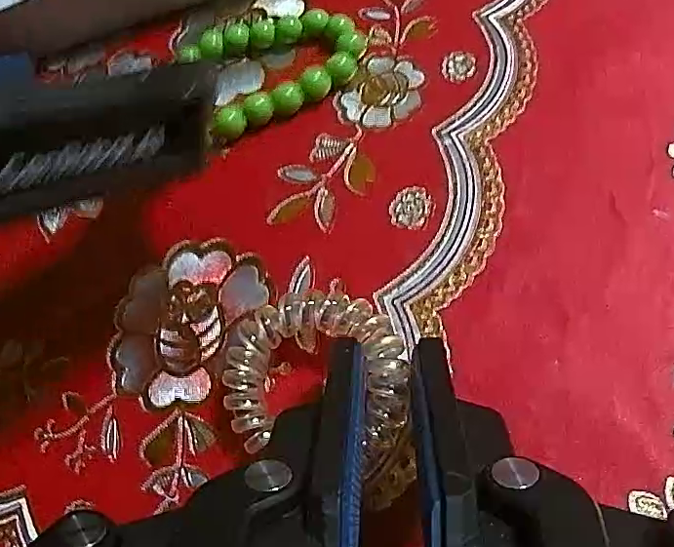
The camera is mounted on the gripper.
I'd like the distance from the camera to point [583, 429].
12.5 cm
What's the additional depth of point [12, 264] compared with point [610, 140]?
2.4 cm
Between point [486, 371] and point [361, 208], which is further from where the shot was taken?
point [361, 208]
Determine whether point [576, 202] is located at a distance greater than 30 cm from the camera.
no
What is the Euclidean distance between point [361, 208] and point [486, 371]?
5.5 cm
